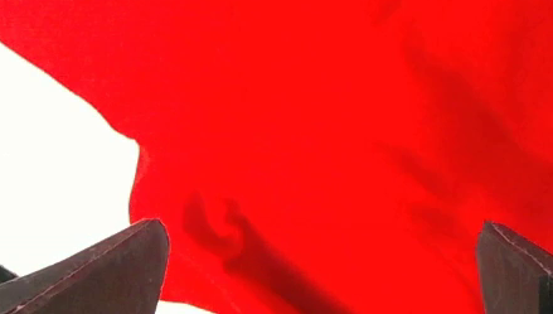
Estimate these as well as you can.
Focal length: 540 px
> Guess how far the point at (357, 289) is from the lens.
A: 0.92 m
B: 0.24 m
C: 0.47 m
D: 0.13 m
B: 0.24 m
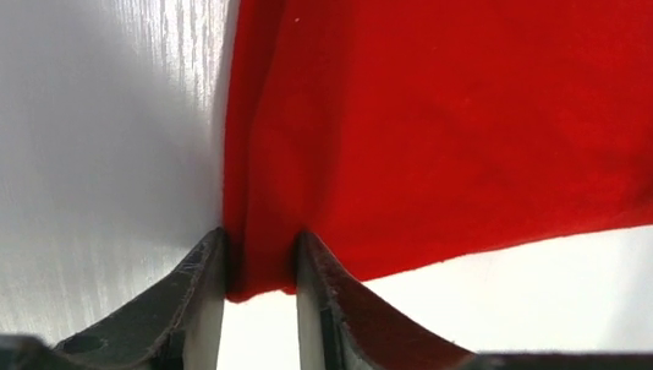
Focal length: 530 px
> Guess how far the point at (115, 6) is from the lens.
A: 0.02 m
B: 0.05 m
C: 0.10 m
C: 0.10 m
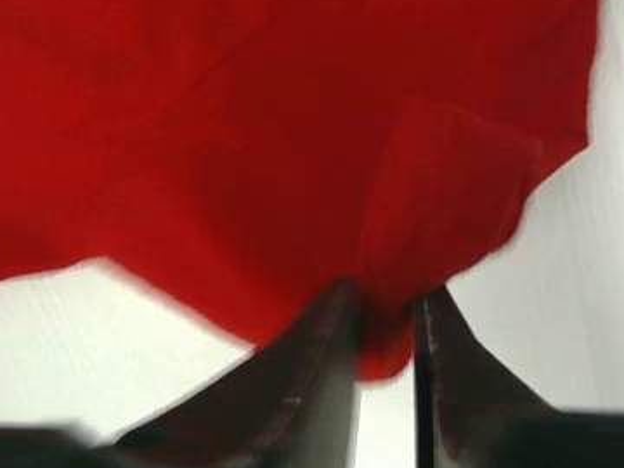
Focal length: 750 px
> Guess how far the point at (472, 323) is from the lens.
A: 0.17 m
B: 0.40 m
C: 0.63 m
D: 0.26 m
D: 0.26 m
